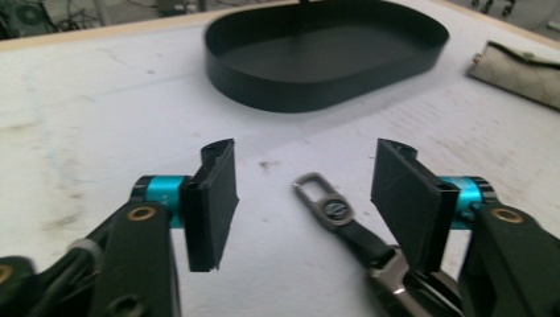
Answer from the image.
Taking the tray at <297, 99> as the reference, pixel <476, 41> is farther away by 19.9 centimetres.
